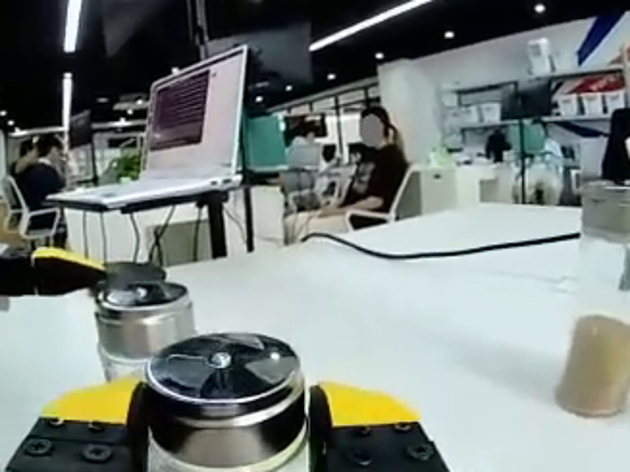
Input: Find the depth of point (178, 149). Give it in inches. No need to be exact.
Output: 30 inches
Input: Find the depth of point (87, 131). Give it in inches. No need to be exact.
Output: 142 inches
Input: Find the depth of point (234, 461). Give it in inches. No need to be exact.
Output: 3 inches
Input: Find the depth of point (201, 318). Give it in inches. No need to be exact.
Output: 15 inches
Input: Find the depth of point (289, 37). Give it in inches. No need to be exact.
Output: 72 inches
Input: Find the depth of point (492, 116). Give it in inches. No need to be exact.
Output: 189 inches
